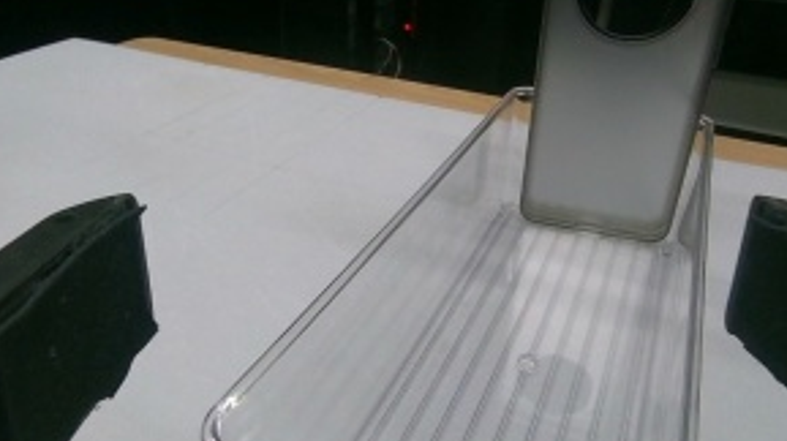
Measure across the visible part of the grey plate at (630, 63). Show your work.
Real span ≈ 7.9 cm
Edge pixels: (539, 48), (709, 72)
Span in pixels = √((709 - 539)² + (72 - 48)²) = 172 px
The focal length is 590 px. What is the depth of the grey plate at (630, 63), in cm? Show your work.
Depth = focal length · real span / span in pixels = 590 · 7.9 / 172 = 27.1 cm
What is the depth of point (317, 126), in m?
0.460
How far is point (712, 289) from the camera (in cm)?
29.0
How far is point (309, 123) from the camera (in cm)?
46.7
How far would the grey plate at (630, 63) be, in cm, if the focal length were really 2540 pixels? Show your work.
Depth = focal length · real span / span in pixels = 2540 · 7.9 / 172 = 116.7 cm
